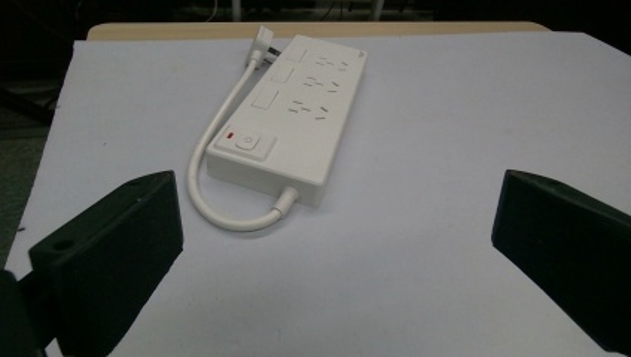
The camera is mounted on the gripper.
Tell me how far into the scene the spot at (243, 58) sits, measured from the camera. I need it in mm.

359 millimetres.

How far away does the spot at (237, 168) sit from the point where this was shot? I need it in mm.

225 millimetres.

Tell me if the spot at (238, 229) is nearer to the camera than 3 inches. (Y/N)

N.

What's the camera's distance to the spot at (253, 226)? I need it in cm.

20.7 centimetres.

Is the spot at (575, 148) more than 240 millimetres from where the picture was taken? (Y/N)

Y.

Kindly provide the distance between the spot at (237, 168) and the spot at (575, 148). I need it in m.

0.337 metres.

